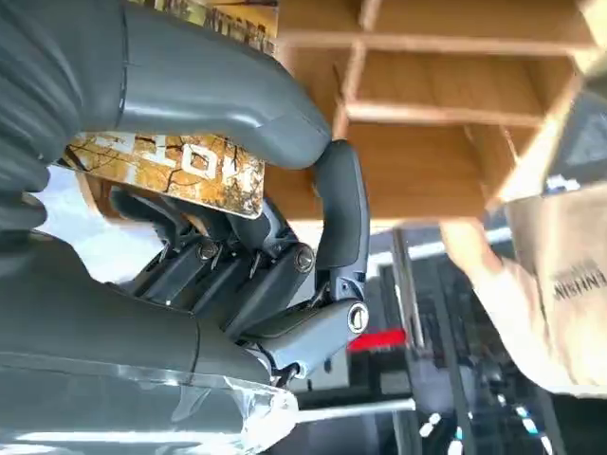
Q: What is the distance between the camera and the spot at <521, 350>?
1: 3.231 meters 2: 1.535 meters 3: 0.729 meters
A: 3
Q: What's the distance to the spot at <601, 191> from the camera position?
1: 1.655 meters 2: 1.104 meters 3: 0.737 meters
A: 3
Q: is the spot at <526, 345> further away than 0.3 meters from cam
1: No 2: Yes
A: 2
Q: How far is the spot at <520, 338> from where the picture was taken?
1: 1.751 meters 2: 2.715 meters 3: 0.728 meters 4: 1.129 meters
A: 3
